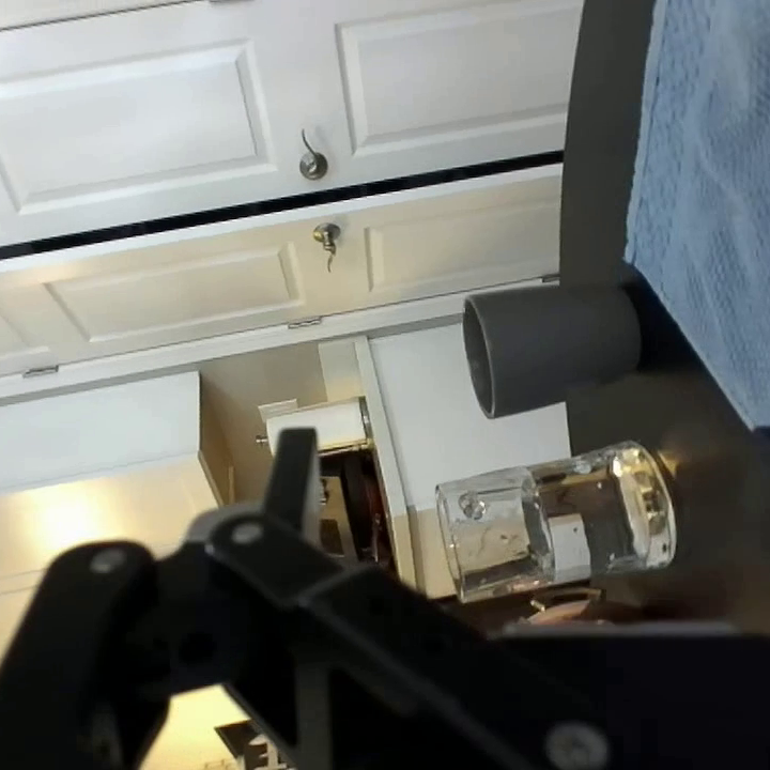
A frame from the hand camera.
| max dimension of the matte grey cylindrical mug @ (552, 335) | 12.3 cm. |
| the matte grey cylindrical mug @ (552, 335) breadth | 8.0 cm. |
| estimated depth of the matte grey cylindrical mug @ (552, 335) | 52.0 cm. |
